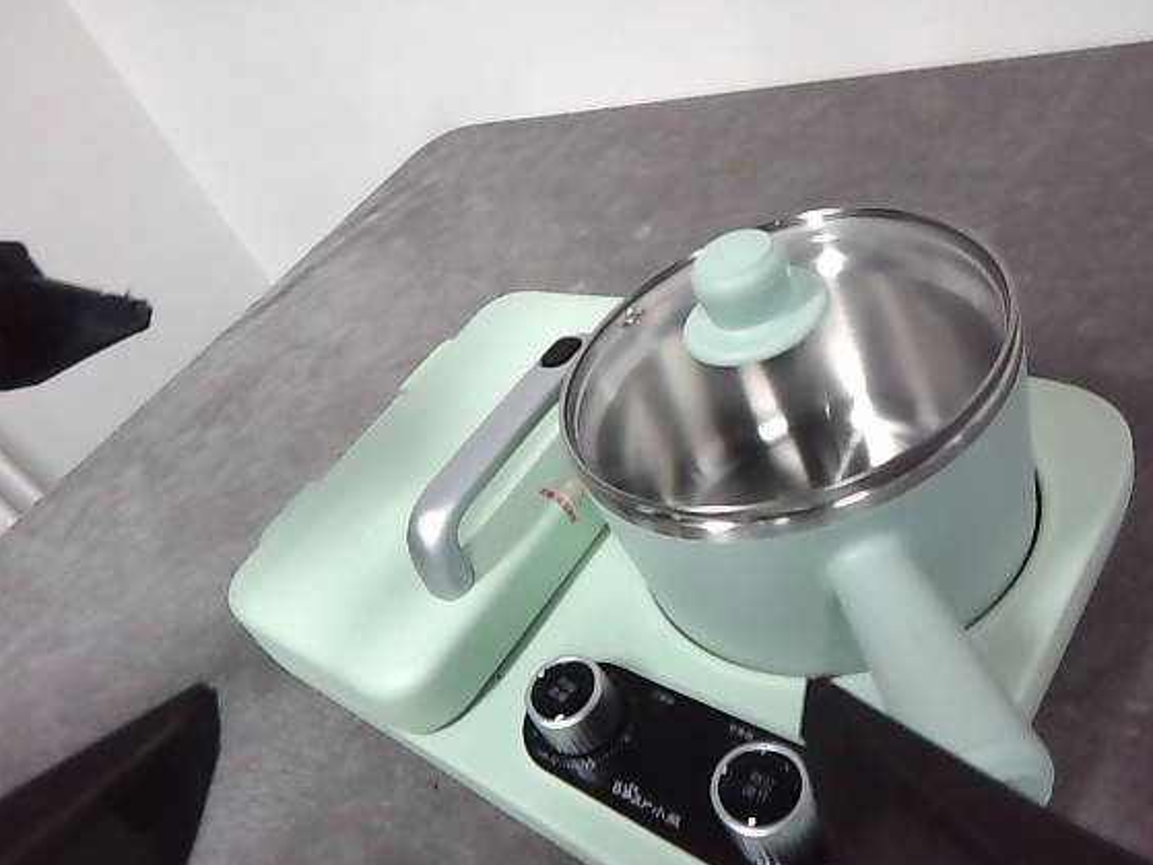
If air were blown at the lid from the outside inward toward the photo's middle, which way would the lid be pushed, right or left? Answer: left
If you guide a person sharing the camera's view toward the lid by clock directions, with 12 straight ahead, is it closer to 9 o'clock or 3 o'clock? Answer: 3 o'clock
